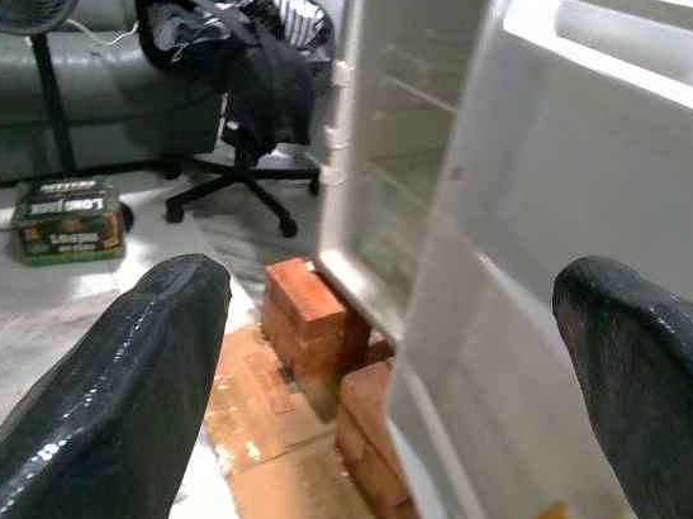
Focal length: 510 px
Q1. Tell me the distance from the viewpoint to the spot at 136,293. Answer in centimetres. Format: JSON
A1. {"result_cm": 7.9}

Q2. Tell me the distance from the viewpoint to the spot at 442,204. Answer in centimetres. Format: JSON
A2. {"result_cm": 56.2}

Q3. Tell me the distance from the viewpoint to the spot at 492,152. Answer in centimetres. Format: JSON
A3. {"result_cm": 52.5}

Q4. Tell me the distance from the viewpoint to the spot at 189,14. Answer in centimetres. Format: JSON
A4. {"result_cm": 125.6}

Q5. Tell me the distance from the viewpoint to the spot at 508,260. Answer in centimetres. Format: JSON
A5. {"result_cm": 50.1}

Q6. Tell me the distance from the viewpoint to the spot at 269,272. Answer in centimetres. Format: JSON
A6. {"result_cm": 112.8}

